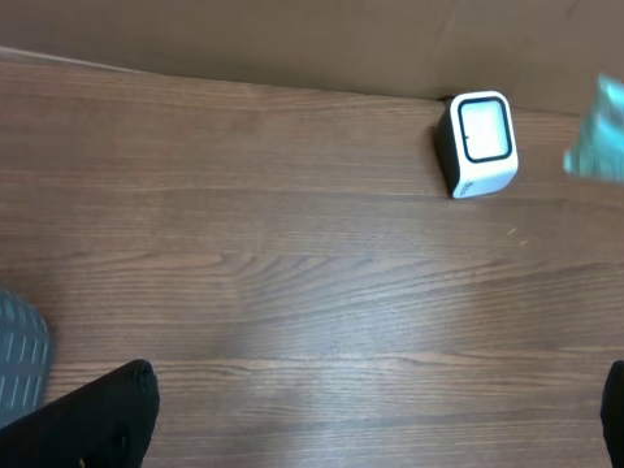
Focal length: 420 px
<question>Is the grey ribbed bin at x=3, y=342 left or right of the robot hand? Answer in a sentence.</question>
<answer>In the photo, the grey ribbed bin at x=3, y=342 is found to the left of the gripper.</answer>
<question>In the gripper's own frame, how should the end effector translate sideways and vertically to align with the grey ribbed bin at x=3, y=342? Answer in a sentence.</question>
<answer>The sideways and vertical offset from the gripper's axis to the grey ribbed bin at x=3, y=342 is 30.3 cm to the left and 15.6 cm down.</answer>
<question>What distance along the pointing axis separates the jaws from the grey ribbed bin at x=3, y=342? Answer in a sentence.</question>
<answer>In the pointing direction, the distance still to close between the jaws and the grey ribbed bin at x=3, y=342 is 19.6 cm.</answer>
